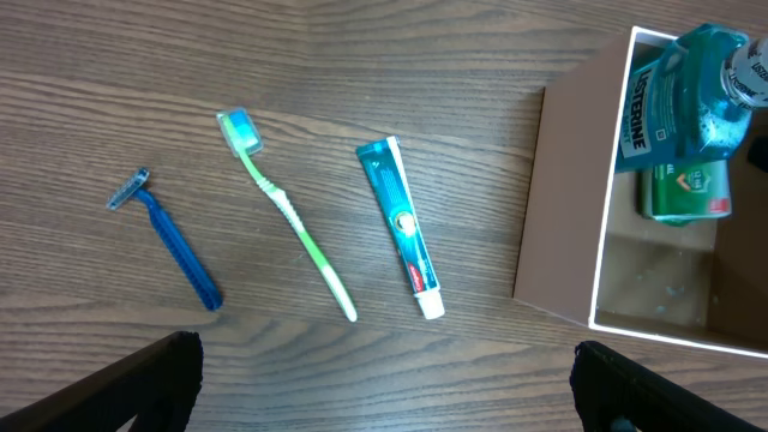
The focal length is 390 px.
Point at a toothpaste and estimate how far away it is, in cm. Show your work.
Position in the image: (379, 154)
Edge pixels: (376, 142), (426, 318)
Size in the image = sqrt((426 - 376)^2 + (318 - 142)^2) = 183 px
Real size ≈ 14.3 cm
Distance = focal length * real size / size in the image = 390 * 14.3 / 183 = 30.5 cm
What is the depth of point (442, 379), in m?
0.315
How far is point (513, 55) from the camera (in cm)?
33.4
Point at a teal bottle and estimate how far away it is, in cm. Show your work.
Position in the image: (697, 90)
Edge pixels: (691, 31), (691, 162)
Size in the image = 162 - 31 = 131 px
Real size ≈ 7.5 cm
Distance = focal length * real size / size in the image = 390 * 7.5 / 131 = 22.3 cm
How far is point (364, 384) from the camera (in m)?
0.307
